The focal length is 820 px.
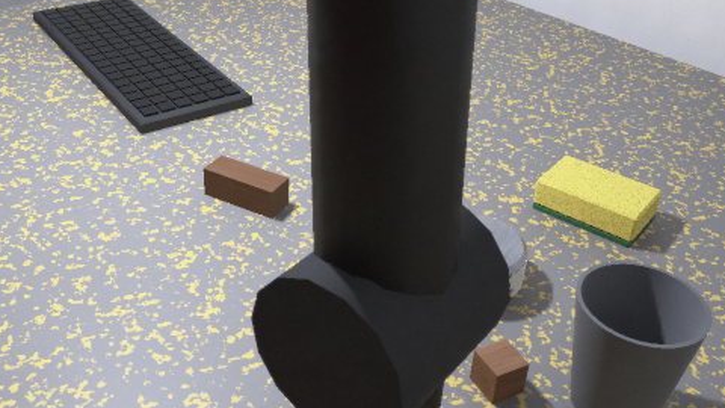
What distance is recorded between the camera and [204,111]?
2.819ft

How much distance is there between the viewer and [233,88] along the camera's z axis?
890 mm

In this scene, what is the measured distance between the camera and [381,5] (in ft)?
0.95

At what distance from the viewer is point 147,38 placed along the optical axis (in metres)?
0.99

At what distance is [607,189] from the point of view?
0.73m

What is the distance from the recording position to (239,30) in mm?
1069

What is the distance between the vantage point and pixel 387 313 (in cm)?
34.7

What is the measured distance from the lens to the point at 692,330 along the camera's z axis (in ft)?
1.72
